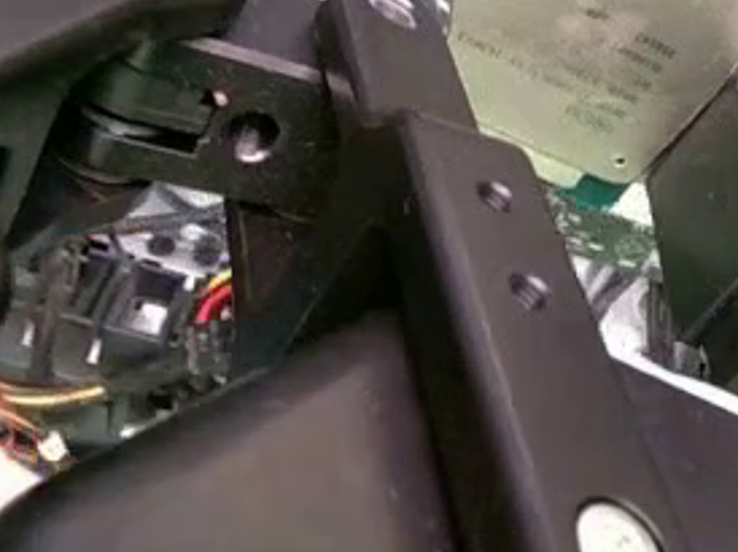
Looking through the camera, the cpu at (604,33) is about 6 inches away.
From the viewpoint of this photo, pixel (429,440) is 3 inches away.
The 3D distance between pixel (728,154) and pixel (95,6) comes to 4 inches.
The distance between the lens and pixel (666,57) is 6 inches.
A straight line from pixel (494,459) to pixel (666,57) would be 4 inches long.
